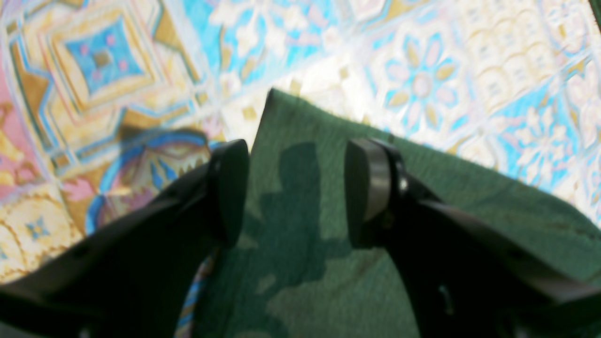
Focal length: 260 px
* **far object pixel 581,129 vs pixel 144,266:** pixel 581,129
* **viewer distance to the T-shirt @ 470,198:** 19.4 cm
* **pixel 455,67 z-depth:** 18.8 cm
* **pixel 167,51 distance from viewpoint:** 14.0 cm
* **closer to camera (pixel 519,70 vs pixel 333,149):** pixel 333,149
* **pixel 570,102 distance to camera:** 21.8 cm
